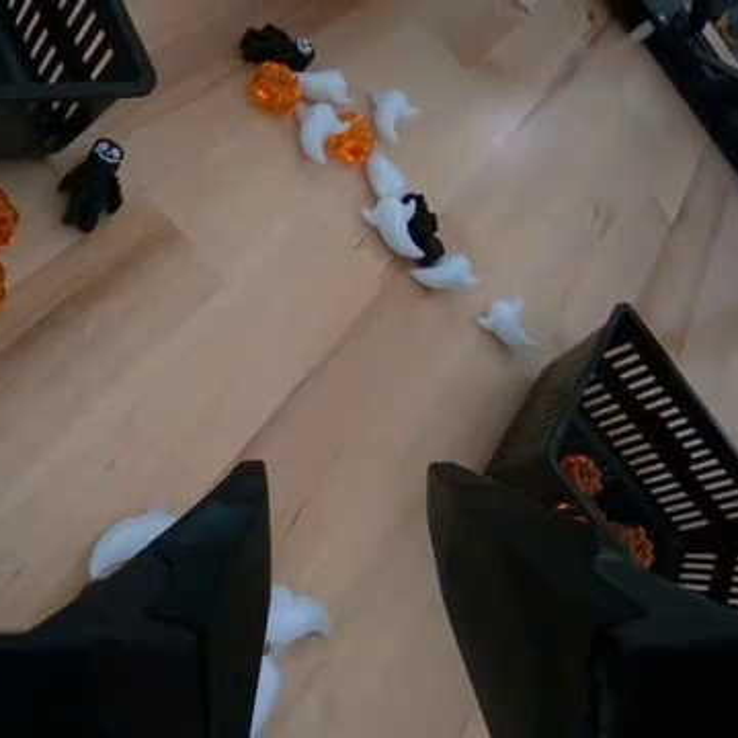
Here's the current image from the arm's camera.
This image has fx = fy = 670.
If something struck the white ghost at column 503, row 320 on its right as seen in the photo, would the white ghost move toward the middle or the edge of the frame? The middle.
Is the gripper's left side, from the camera's view, the side facing the white ghost? No.
